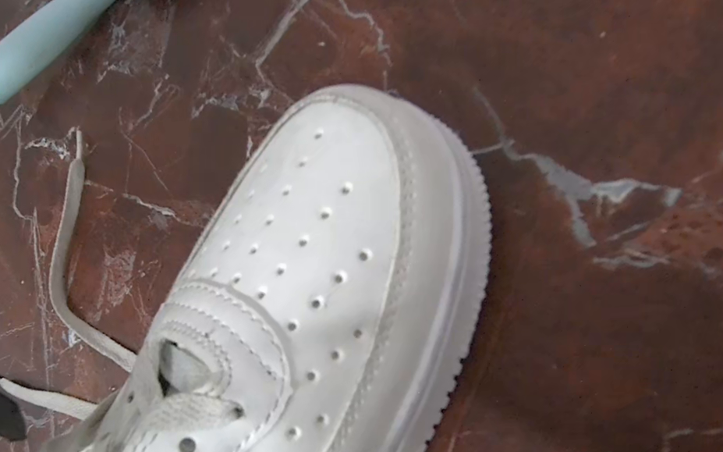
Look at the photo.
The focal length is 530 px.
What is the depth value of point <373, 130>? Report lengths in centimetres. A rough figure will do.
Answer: 14
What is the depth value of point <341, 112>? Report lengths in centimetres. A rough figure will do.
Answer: 14
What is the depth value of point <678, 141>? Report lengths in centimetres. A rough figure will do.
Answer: 15
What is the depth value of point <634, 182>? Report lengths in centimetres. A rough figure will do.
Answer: 16
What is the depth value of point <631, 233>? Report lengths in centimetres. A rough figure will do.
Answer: 15
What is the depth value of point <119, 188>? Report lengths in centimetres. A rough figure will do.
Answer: 26
